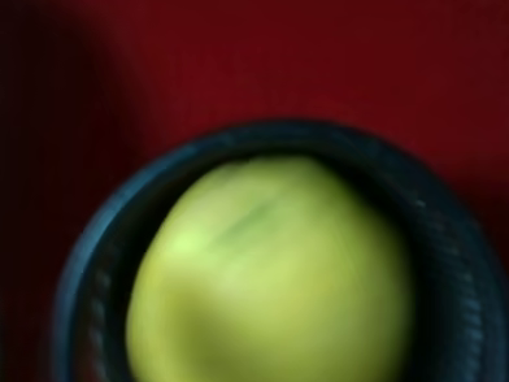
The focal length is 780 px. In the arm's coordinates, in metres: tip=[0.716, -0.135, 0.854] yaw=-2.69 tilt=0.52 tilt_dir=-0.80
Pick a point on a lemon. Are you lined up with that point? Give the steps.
Lemon: at (270, 303)
Going straight down, the gripper lands at: (298, 287)
Gap right in the image ≈ -0.006 m
Gap up in the image ≈ -0.003 m
Image right, in the arm's axes = (cos(yaw), sin(yaw)) = (cos(-2.69), sin(-2.69)) = (-0.900, -0.436)
Image up, in the arm's axes = (-sin(yaw), cos(yaw)) = (0.436, -0.900)
Move = gap right * image right + gap up * image up = -0.006 * (-0.900, -0.436) + (-0.003) * (0.436, -0.900) = (0.004, 0.005) m
Target = tip + move = (0.716, -0.135) + (0.004, 0.005) = (0.720, -0.130) m
Distance to move = sqrt(0.004^2 + 0.005^2) = 0.006 m
Lined up (within 0.02 m)? 0.006 < 0.02, so yes
